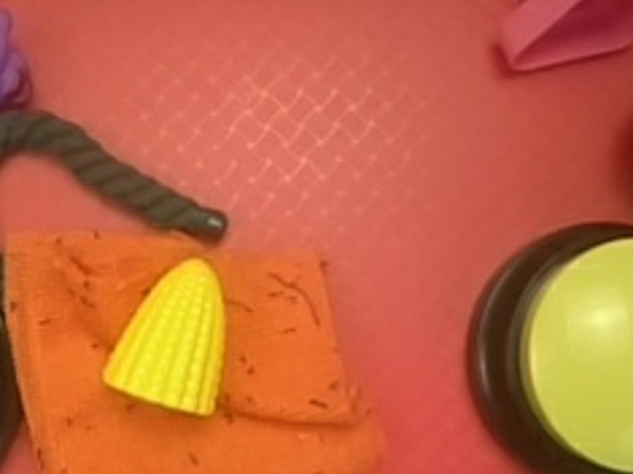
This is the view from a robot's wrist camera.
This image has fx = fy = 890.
### Quick one: depth of the corn (millimetres)? Format: JSON
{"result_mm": 247}

### Any idea how wide the corn is (millimetres)? Format: JSON
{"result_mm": 27}

### What would a ruler say the corn is, lengthwise (millimetres)? Format: JSON
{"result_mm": 44}

